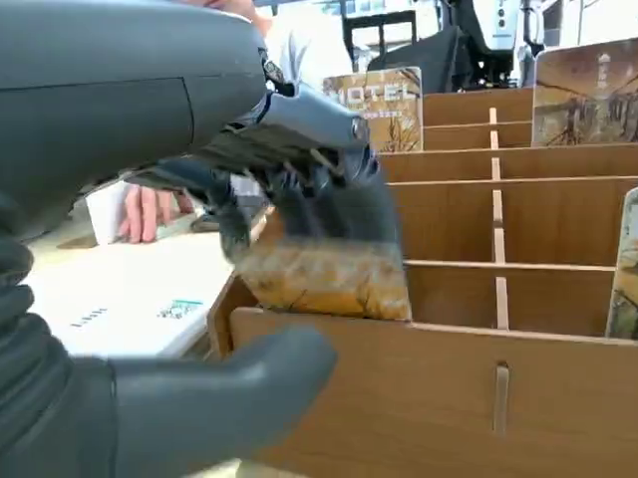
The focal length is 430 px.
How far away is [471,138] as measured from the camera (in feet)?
0.742

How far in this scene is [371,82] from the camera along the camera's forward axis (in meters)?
0.241

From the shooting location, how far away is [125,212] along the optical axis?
0.499 m

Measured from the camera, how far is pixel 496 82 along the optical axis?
207.5 centimetres

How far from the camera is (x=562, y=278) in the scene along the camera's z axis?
0.456 ft

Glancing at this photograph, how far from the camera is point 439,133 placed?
9.04 inches

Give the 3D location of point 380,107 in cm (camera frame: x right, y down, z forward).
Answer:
(3.5, -7.4, 24.0)

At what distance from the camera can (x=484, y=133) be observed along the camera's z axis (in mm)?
223

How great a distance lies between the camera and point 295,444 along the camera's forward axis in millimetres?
166

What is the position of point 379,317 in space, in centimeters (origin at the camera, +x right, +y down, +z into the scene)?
(2.0, 2.5, 13.8)

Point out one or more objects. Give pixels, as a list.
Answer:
- yellow-brown card (324, 282)
